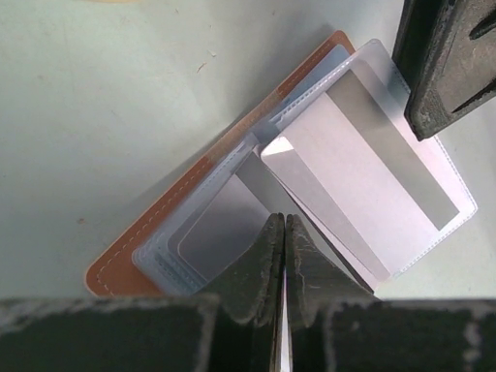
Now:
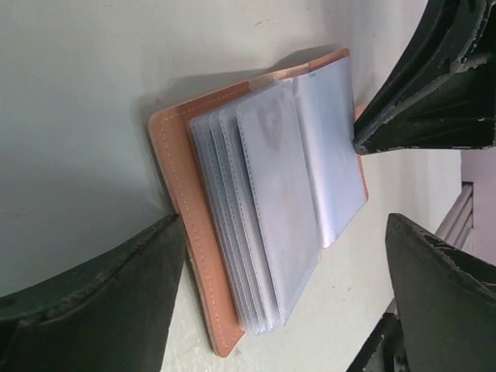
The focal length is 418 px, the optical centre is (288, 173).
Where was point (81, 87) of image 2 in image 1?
out of view
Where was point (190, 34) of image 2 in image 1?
[103, 127]
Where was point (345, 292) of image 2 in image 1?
hidden
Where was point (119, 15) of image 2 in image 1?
out of view
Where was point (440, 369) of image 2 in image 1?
on the gripper
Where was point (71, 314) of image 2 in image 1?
on the gripper
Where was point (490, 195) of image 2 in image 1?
out of view
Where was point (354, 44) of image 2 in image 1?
[361, 19]
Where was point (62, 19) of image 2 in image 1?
out of view
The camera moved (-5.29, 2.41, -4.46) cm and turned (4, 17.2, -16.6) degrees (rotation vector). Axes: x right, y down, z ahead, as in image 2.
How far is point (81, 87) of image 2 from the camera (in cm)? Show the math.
Match in image 1: out of view, so can't triangulate
Depth: about 12.1 cm
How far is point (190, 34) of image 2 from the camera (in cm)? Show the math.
Match in image 1: (103, 127)
Lens distortion: small
Without the rotation = (103, 127) rotated by (-4, -17.2, 16.6) degrees = (-48, 69)
Parallax in x = -48 - 190 = -238 px
Pixels from centre = -48 - 288 = -336 px
Depth = (focal length * move right - pixels from centre * move ahead) / parallax = (418 * (-5.29) - (-336) * (-4.46)) / (-238) = (-2211.22 - 1498.56) / (-238) = -3709.78 / (-238) = 15.6 cm
